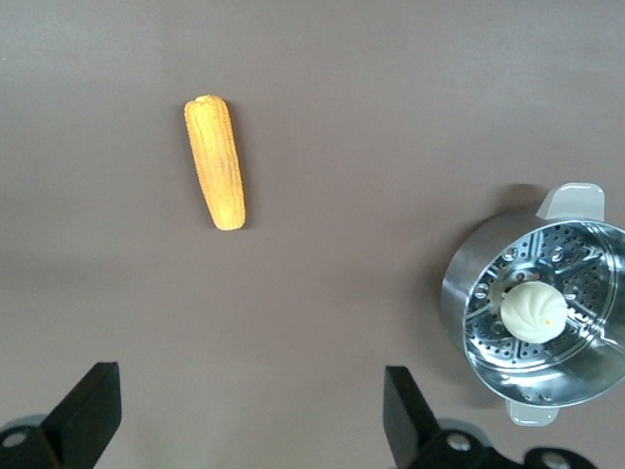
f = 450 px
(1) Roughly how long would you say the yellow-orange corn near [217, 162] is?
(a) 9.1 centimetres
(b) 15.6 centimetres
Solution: (b) 15.6 centimetres
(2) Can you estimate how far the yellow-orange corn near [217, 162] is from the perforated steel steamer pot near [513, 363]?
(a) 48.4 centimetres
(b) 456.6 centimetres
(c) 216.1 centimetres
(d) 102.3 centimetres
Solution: (a) 48.4 centimetres
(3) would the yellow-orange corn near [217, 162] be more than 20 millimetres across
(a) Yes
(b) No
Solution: (a) Yes
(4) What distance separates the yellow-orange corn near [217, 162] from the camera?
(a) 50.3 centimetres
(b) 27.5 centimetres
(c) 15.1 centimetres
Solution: (a) 50.3 centimetres
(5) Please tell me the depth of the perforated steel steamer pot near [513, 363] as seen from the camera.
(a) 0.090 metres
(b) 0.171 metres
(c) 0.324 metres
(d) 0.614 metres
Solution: (d) 0.614 metres
